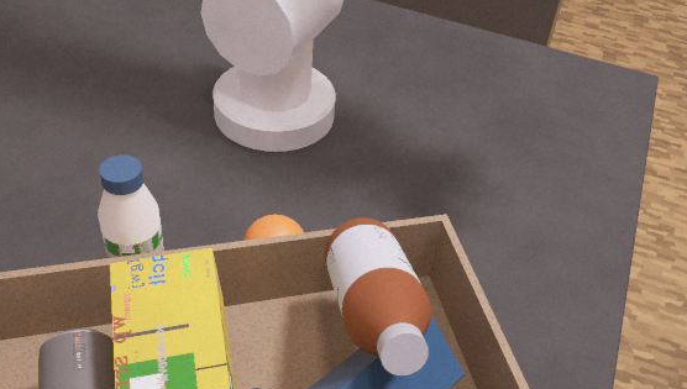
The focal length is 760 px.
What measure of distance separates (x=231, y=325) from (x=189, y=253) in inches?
4.82

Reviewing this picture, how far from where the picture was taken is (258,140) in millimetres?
799

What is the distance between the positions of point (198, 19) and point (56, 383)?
590 mm

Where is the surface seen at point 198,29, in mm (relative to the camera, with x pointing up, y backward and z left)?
(208, -975, 182)

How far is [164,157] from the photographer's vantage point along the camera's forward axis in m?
0.795

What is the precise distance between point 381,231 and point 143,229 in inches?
7.10

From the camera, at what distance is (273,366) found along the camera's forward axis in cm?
61.6

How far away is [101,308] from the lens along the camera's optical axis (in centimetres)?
62.0

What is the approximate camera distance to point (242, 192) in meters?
0.766

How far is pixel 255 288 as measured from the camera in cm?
65.0

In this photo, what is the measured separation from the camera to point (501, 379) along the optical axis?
56.2 cm

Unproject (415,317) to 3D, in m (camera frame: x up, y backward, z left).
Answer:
(-0.079, -0.488, -0.046)

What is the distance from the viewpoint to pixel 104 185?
0.564 meters
